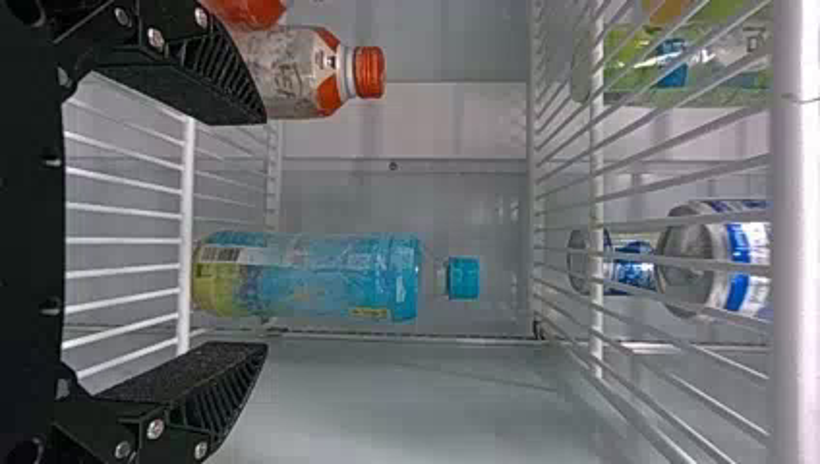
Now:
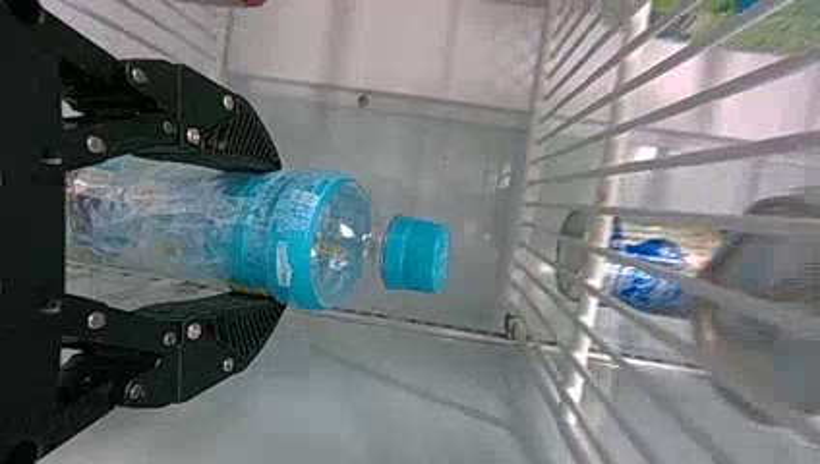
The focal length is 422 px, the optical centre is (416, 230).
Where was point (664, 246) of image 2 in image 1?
[642, 245]
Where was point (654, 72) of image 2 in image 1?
[611, 138]
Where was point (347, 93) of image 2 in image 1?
[379, 162]
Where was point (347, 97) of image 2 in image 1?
[380, 165]
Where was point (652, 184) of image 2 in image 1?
[630, 205]
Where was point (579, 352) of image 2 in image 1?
[596, 325]
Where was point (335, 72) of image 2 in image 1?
[372, 149]
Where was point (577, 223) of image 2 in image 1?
[578, 238]
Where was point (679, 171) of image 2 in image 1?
[649, 194]
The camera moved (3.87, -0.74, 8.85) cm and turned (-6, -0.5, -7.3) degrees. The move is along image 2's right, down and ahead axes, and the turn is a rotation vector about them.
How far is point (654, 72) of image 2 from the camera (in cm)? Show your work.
Match in image 1: (611, 138)
Lens distortion: small
Corrected for the turn = (611, 138) rotated by (6, 0.5, 7.3) degrees = (634, 117)
Disparity in y = 117 - 72 = 45 px
Pixels from centre = 117 - 230 = -113 px
Depth = (focal length * move down - pixels from centre * move ahead) / disparity = (422 * (-0.74) - (-113) * 8.85) / 45 = (-312.28 - (-1000.05)) / 45 = 687.77 / 45 = 15.3 cm
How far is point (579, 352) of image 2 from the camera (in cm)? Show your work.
Match in image 1: (596, 325)
Lens distortion: small
Corrected for the turn = (596, 325) rotated by (6, 0.5, 7.3) degrees = (586, 302)
Disparity in y = 302 - 352 = -50 px
Pixels from centre = 302 - 230 = 72 px
Depth = (focal length * move down - pixels from centre * move ahead) / disparity = (422 * (-0.74) - 72 * 8.85) / (-50) = (-312.28 - 637.2) / (-50) = -949.48 / (-50) = 19.0 cm
